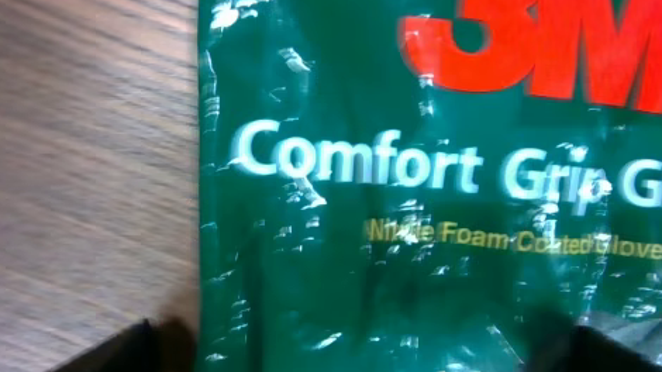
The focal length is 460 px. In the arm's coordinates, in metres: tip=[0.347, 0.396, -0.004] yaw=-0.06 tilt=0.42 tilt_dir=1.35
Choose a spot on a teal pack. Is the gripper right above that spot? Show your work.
Teal pack: at (509, 104)
Going straight down, the gripper lands at: (361, 348)
Offset right in the picture ≈ 0.029 m
Offset up in the picture ≈ 0.050 m
Picture right, in the arm's axes = (cos(yaw), sin(yaw)) = (cos(-0.06), sin(-0.06)) = (0.998, -0.060)
Picture up, in the arm's axes = (-sin(yaw), cos(yaw)) = (0.060, 0.998)
Move = offset right · picture right + offset up · picture up = 0.029 · (0.998, -0.060) + 0.050 · (0.060, 0.998) = (0.032, 0.048) m
Target = tip + move = (0.347, 0.396) + (0.032, 0.048) = (0.379, 0.444) m
Distance to move = √(0.032² + 0.048²) = 0.058 m
Lined up (within 0.02 m)? 0.058 ≥ 0.02, so no
